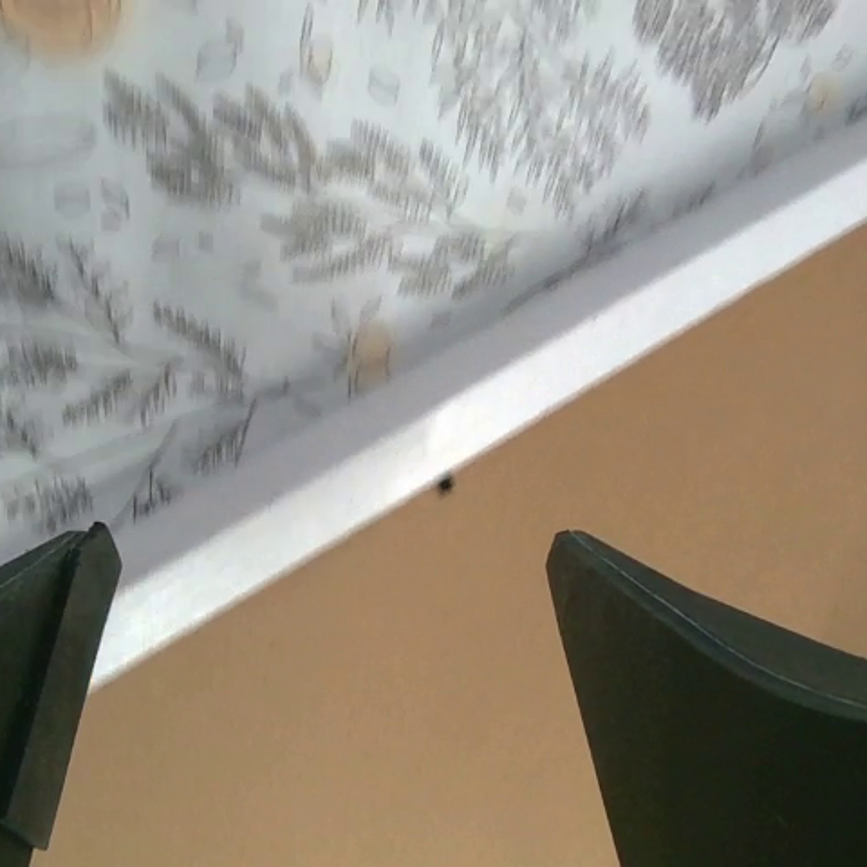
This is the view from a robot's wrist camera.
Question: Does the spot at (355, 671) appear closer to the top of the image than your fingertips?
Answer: no

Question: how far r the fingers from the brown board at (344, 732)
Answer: 91 mm

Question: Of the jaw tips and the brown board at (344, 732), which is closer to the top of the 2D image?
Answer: the jaw tips

